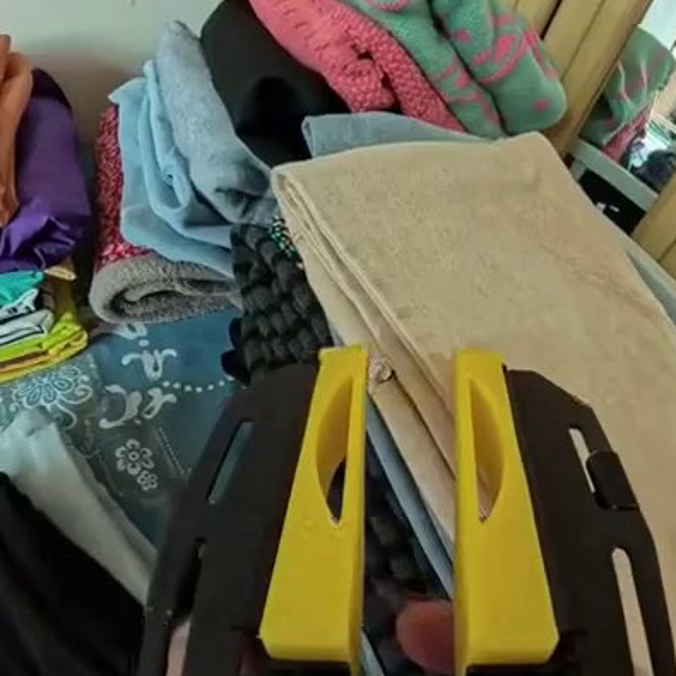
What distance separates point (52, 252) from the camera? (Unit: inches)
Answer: 11.5 in
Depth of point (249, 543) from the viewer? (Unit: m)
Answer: 0.072 m
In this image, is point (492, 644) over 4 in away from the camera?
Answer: No
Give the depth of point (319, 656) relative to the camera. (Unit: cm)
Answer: 5.7 cm
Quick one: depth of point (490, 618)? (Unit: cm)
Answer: 5.8 cm
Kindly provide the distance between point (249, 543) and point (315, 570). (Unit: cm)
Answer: 1.2 cm
